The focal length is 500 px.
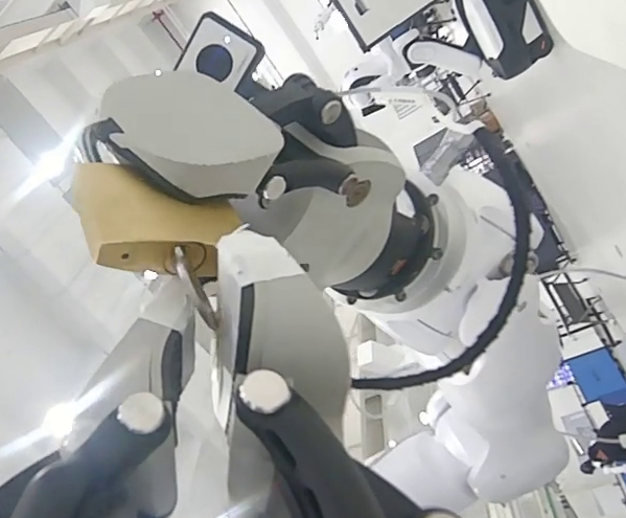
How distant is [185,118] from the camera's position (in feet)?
0.456

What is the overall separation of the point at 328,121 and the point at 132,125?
0.073 metres

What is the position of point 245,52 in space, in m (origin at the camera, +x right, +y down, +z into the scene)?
(-0.031, -0.101, 0.245)

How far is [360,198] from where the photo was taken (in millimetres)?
198

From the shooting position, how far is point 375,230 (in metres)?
0.219

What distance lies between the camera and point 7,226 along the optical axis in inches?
113.99

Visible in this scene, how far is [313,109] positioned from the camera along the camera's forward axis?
0.572ft

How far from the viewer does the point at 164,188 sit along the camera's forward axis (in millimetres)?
131

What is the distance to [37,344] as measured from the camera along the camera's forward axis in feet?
9.449

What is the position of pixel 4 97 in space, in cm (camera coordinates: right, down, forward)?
(-231.7, -128.1, 345.0)

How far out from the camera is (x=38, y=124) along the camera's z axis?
359.6 centimetres

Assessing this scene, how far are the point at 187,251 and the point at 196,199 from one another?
0.016 meters

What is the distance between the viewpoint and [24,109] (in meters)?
3.515

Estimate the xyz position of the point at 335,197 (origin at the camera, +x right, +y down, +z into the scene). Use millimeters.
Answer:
(8, -23, 188)
